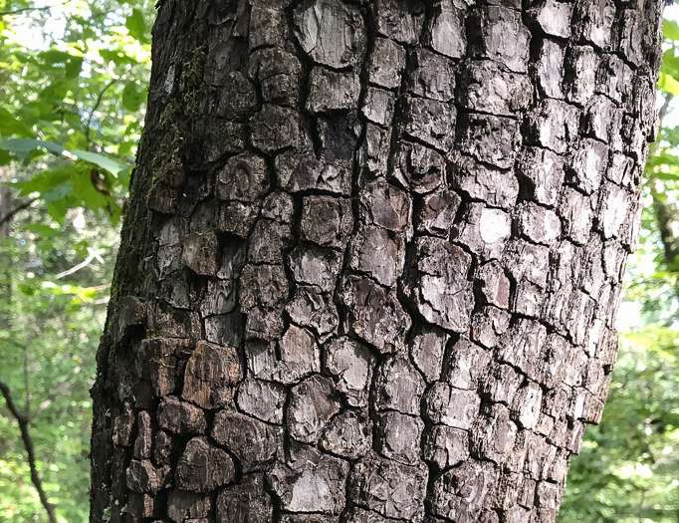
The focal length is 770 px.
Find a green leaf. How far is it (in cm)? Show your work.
Pixel: (102, 161)
Edges: (71, 150), (128, 168)
Span in pixels = sqrt((128 - 71)^2 + (168 - 150)^2) = 60 px
True span ≈ 5.0 cm
Distance from the camera = focal length * true span / span in pixels = 770 * 5.0 / 60 = 64.2 cm
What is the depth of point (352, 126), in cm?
40.6
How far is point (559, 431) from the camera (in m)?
0.438
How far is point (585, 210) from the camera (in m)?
0.430
